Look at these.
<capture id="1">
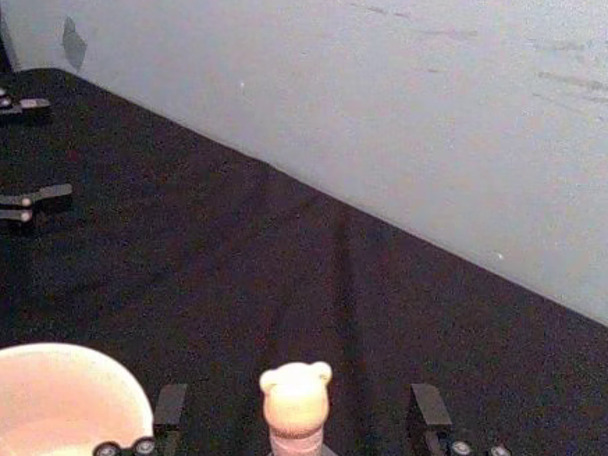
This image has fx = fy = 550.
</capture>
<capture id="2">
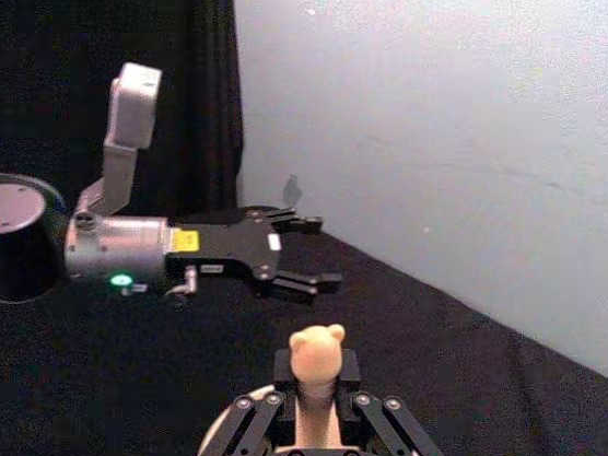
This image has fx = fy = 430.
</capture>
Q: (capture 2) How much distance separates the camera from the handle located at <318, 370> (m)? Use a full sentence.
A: Relative to the camera, the handle located at <318, 370> sits at a depth of 0.138 m.
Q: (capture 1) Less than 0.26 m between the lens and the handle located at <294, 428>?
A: Yes
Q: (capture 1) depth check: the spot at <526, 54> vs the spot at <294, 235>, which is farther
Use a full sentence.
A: Measured from the camera, the farther of the spot at <526, 54> and the spot at <294, 235> is the spot at <294, 235>.
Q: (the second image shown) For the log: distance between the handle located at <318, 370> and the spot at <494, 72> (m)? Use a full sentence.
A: Measured point to point, the handle located at <318, 370> and the spot at <494, 72> are 0.457 m apart.
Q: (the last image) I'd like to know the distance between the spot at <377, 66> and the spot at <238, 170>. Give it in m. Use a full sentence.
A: The distance of the spot at <377, 66> from the spot at <238, 170> is about 0.492 m.
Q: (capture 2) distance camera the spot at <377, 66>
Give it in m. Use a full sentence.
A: In camera coordinates, the spot at <377, 66> has a depth of 0.618 m.
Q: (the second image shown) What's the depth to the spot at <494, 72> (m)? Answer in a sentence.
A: The camera's distance to the spot at <494, 72> comes out to 0.482 m.
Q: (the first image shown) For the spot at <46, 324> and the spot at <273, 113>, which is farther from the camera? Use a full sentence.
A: Out of the spot at <46, 324> and the spot at <273, 113>, the one further from the camera is the spot at <273, 113>.
